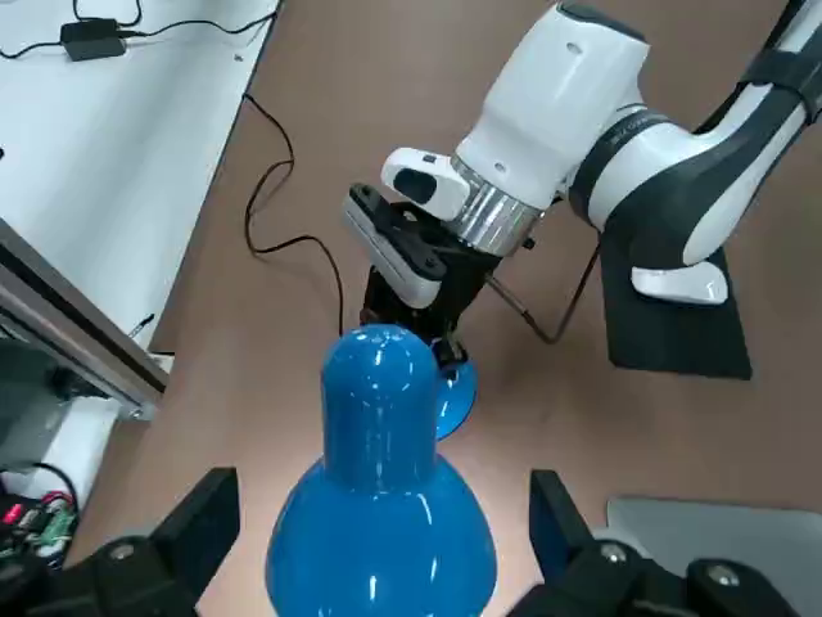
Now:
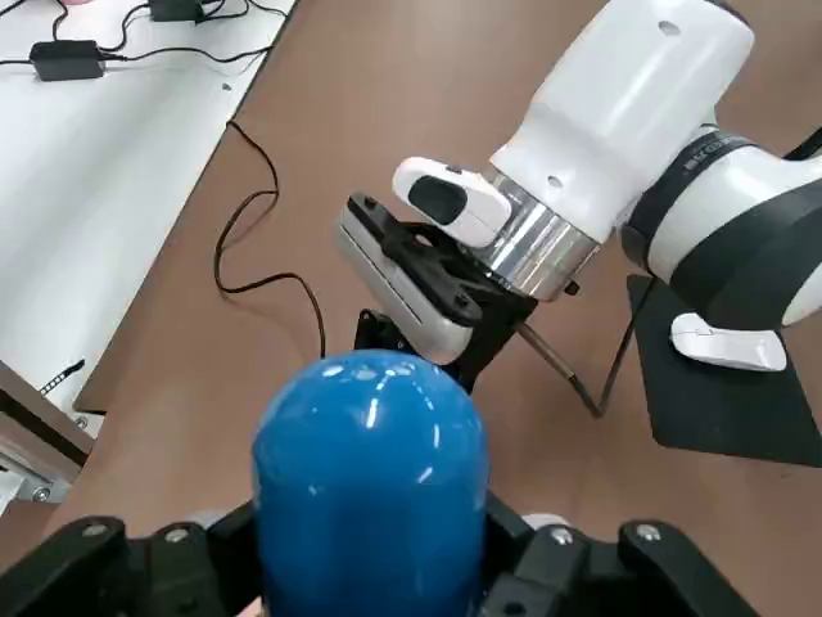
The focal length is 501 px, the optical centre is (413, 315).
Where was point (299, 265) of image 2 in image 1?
[316, 228]
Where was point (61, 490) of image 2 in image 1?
[149, 410]
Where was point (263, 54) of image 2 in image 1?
[268, 22]
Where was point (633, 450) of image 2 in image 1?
[592, 370]
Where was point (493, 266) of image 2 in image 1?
[462, 234]
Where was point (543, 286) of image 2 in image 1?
[503, 245]
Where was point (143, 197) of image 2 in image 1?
[177, 170]
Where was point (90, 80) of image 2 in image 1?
[115, 57]
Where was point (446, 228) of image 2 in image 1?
[423, 206]
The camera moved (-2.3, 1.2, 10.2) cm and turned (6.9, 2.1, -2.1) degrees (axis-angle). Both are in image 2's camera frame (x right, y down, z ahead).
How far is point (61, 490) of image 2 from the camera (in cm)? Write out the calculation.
Match in image 1: (149, 410)
Lens distortion: small
With the camera's turn undone = (149, 410) rotated by (-6.9, -2.1, 2.1) degrees = (112, 466)
Parallax in x = 112 - 61 = 51 px
Pixels from centre = 112 - 413 = -301 px
Depth = (focal length * move right - pixels from centre * move ahead) / parallax = (501 * (-2.3) - (-301) * 10.2) / 51 = (-1152.3 - (-3070.2)) / 51 = 1917.9 / 51 = 37.6 cm
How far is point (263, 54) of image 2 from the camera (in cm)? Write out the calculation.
Match in image 1: (268, 22)
Lens distortion: small
With the camera's turn undone = (268, 22) rotated by (-6.9, -2.1, 2.1) degrees = (267, 90)
Parallax in y = 90 - 54 = 36 px
Pixels from centre = 90 - 315 = -225 px
Depth = (focal length * move down - pixels from centre * move ahead) / parallax = (501 * 1.2 - (-225) * 10.2) / 36 = (601.2 - (-2295)) / 36 = 2896.2 / 36 = 80.4 cm
